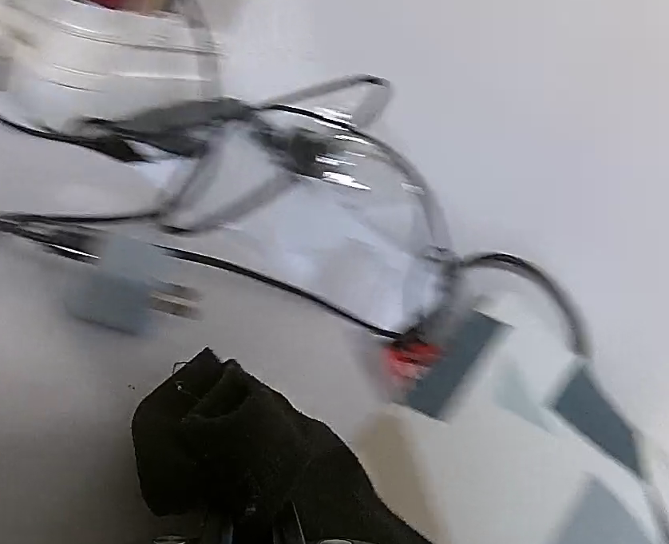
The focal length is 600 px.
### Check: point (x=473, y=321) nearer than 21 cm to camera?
No

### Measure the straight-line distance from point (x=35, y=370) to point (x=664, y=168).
Roughly 45 cm

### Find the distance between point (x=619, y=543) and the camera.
Roughly 33 cm

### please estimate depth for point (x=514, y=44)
Roughly 45 cm

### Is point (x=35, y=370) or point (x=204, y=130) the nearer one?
Point (x=35, y=370)

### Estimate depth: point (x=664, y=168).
Roughly 41 cm

